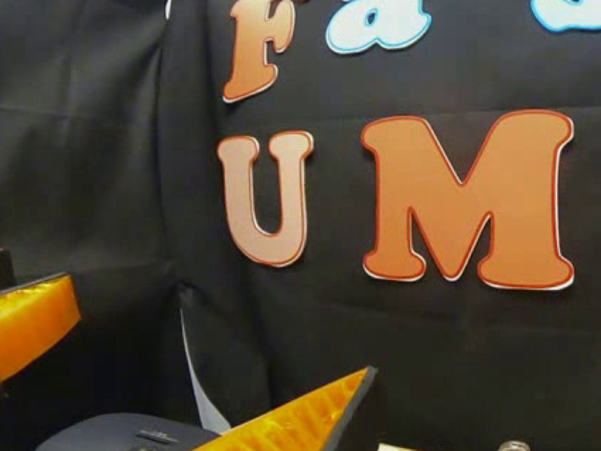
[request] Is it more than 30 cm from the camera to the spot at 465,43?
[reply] yes
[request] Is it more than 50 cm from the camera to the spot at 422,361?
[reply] yes
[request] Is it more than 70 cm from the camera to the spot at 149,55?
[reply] yes
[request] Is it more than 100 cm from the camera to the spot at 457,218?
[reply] no
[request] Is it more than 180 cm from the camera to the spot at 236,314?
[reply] no
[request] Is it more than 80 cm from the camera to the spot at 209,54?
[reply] yes
